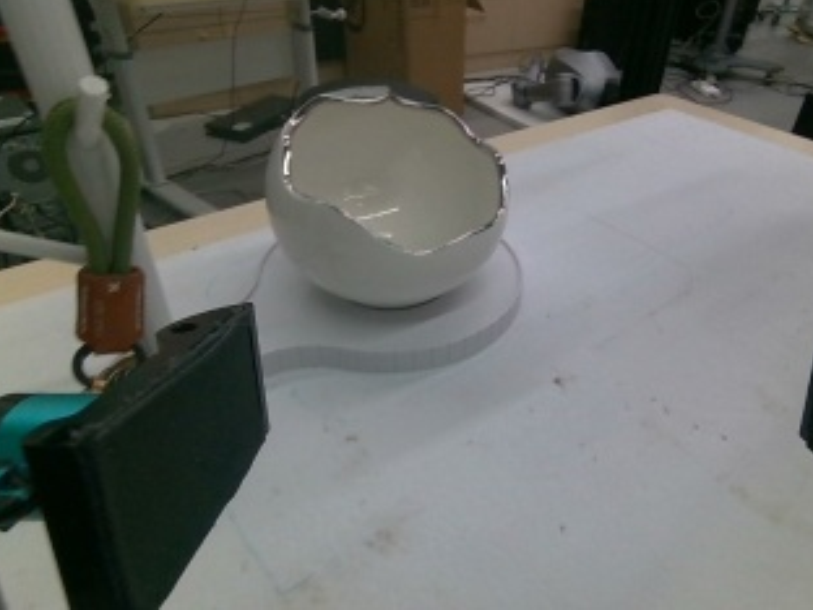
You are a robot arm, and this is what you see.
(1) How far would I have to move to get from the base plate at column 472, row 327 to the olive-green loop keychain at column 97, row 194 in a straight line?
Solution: 190 mm
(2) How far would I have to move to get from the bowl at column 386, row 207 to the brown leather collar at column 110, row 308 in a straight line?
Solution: 181 mm
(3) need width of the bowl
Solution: 130 mm
